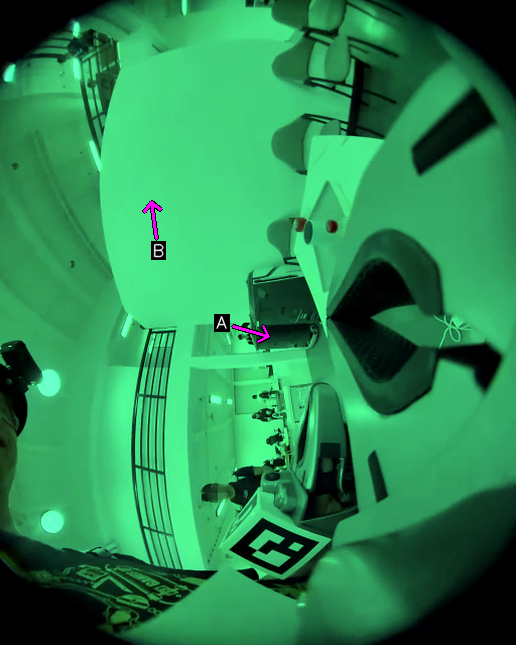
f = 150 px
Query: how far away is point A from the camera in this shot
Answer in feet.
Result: 7.7 ft
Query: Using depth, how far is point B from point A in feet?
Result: 7.4 ft
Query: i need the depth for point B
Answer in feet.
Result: 3.8 ft
